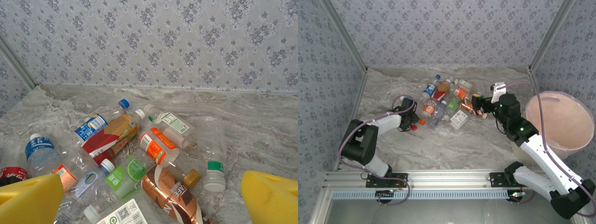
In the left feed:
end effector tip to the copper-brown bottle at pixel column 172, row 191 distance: 25.3 centimeters
